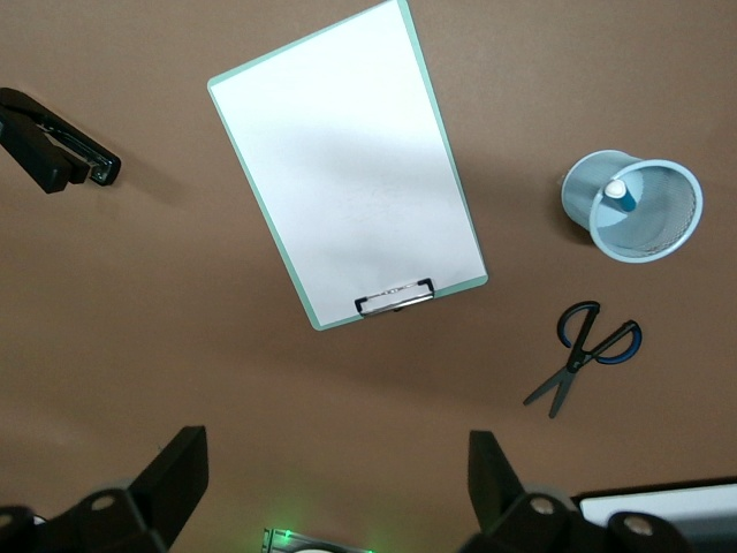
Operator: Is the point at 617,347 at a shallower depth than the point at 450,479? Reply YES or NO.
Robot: YES
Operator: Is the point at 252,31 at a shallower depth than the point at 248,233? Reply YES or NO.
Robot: YES
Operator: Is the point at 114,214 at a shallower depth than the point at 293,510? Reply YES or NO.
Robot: YES
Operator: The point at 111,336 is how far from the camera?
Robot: 60.4 centimetres from the camera.
